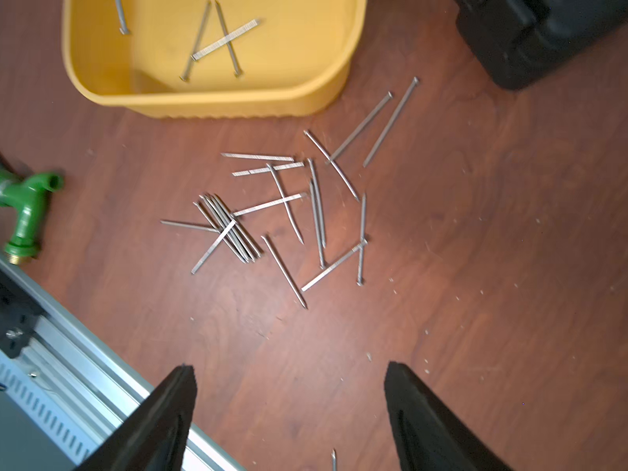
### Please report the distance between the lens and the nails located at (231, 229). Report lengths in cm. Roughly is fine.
25

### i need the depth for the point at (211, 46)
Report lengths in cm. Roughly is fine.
24

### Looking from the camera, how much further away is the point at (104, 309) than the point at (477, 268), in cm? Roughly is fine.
6

